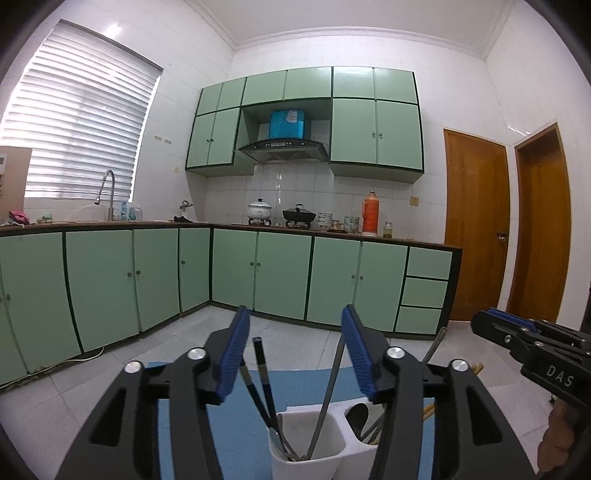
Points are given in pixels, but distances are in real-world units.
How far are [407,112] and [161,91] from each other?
91.32 inches

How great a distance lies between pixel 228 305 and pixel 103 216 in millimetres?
1378

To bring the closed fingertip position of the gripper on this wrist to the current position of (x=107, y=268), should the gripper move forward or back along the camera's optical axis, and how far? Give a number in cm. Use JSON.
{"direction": "forward", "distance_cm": 83.9}

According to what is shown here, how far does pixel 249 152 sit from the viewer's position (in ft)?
6.562

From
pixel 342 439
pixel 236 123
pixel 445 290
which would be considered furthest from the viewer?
pixel 236 123

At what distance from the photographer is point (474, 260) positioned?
1826mm

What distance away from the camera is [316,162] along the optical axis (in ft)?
7.216

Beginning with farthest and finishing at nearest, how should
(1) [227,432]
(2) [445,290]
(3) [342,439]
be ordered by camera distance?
(2) [445,290], (1) [227,432], (3) [342,439]

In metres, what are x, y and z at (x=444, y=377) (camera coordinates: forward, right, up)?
(0.065, 0.059, -0.050)

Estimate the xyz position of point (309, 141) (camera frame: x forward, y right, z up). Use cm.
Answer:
(174.1, 12.1, 91.5)

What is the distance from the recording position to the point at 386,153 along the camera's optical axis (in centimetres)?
159.6

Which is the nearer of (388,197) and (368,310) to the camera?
(368,310)

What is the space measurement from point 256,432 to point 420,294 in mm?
1630

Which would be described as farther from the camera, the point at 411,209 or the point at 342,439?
the point at 411,209

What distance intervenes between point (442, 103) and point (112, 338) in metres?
3.613

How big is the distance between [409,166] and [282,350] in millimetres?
1676

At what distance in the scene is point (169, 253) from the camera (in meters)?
1.491

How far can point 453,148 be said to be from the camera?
1.770 meters

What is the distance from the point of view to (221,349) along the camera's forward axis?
0.085m

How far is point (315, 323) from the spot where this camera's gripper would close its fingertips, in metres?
1.775

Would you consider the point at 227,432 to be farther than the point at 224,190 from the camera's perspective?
No

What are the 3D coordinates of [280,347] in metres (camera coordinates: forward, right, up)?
(1.454, -0.101, -0.657)

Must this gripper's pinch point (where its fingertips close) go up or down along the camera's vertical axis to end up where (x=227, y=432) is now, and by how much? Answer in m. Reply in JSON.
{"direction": "down", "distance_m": 0.244}

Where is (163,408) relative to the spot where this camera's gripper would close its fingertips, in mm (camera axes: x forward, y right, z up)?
(135, -223, -231)

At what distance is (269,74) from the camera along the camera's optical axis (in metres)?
1.785

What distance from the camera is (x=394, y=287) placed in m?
1.587

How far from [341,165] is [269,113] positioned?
1.016 meters
